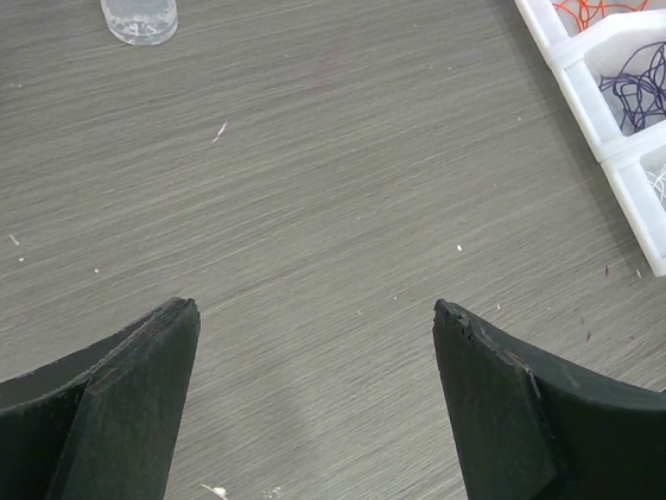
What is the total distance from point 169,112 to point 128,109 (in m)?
0.03

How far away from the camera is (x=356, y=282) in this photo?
0.39 metres

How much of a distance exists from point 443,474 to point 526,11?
1.554ft

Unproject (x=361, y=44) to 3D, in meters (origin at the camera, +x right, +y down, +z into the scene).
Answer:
(0.029, -0.213, 0.484)

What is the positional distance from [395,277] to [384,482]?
0.16 metres

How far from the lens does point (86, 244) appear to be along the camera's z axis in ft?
1.18

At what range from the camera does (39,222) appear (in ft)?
1.17

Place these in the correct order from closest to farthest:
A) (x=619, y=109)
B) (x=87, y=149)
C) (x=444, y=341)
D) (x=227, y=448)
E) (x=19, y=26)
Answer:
(x=444, y=341)
(x=227, y=448)
(x=87, y=149)
(x=19, y=26)
(x=619, y=109)

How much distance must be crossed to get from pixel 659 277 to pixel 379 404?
311 millimetres

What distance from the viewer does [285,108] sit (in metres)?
0.44

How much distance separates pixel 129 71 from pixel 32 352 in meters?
0.26

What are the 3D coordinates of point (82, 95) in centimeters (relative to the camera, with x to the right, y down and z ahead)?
(-22.0, -13.5, 40.2)

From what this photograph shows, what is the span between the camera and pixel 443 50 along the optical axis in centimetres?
50.3

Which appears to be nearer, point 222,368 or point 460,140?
point 222,368

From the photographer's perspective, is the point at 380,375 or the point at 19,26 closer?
the point at 380,375

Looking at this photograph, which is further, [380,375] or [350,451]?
[380,375]

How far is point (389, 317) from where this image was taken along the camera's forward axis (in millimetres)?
386

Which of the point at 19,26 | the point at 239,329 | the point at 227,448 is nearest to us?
the point at 227,448

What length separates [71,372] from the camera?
0.08 m

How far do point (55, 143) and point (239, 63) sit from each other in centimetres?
17.9

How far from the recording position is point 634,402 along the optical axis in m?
0.07

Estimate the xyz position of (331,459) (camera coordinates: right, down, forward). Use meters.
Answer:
(-0.001, 0.153, 0.340)

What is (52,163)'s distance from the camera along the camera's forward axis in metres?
0.38
